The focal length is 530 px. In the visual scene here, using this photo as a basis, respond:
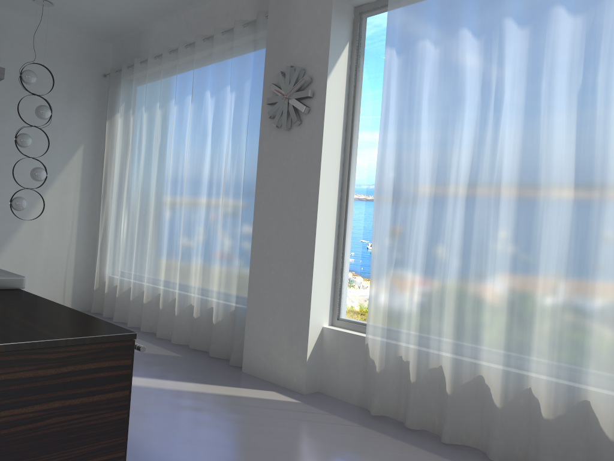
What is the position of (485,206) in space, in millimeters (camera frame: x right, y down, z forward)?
(1056, -140, 3136)

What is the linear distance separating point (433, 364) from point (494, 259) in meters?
0.78

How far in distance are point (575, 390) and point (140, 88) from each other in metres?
5.43

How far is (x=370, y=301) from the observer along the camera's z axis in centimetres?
375

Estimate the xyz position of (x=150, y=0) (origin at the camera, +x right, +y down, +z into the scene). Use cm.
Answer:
(-163, -239, 552)

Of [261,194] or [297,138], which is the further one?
[261,194]

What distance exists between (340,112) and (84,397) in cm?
307

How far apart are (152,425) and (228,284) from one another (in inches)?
72.3

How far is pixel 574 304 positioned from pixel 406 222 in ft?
3.77

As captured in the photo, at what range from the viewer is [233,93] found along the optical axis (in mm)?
4894

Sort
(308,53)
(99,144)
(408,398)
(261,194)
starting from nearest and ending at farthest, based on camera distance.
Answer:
(408,398) → (308,53) → (261,194) → (99,144)

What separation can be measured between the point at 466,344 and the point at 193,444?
1.67m

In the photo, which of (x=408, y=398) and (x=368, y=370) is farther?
(x=368, y=370)

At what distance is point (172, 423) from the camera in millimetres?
3207

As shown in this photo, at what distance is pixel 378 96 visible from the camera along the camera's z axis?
4001 mm

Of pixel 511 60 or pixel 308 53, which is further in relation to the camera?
pixel 308 53

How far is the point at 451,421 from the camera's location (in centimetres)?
316

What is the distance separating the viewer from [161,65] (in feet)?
19.7

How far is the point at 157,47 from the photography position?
614 cm

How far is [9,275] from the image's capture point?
2.40 m

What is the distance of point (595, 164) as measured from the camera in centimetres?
275

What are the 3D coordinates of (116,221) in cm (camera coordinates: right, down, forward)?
(-232, -11, 645)

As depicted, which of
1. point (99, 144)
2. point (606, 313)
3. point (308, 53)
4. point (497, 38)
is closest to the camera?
point (606, 313)
